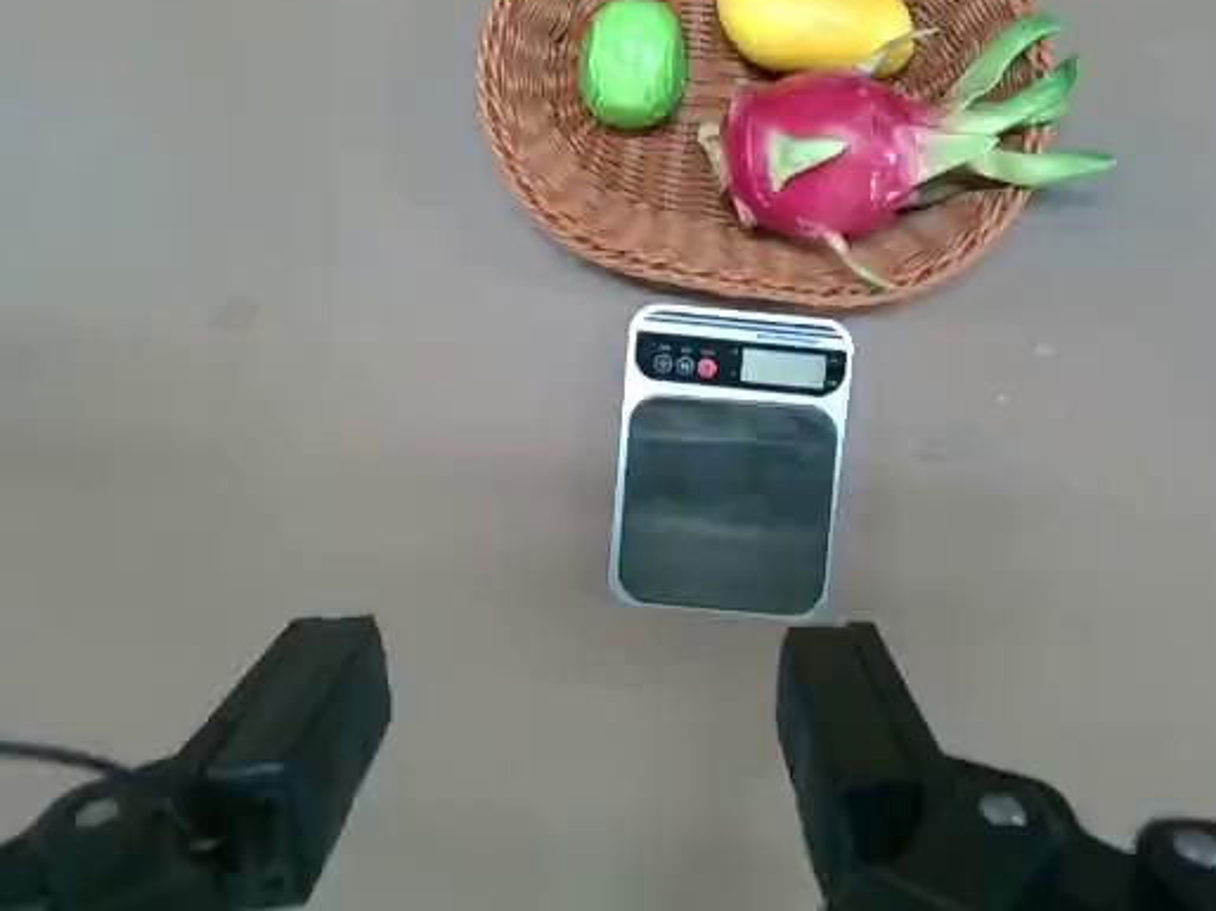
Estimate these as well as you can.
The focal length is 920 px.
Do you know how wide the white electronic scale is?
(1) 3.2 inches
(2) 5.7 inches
2
